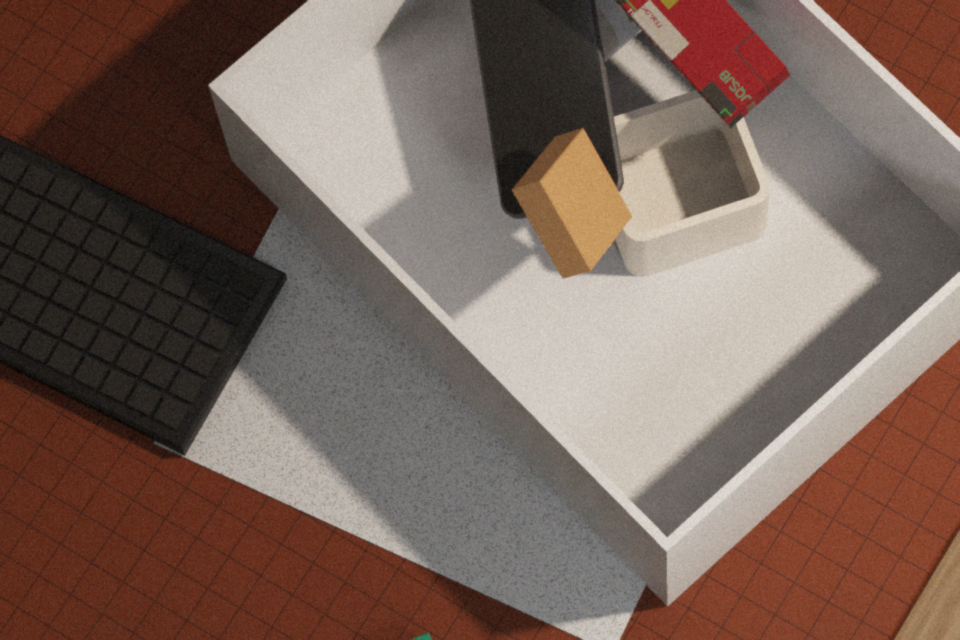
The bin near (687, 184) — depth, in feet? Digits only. 7.3
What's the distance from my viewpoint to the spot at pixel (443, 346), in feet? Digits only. 7.0
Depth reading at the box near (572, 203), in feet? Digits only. 6.9
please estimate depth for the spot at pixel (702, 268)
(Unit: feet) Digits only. 7.3
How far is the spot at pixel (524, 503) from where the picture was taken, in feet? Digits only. 7.2
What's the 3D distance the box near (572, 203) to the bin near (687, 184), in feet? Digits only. 0.5
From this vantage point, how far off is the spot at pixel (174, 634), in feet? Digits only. 7.1
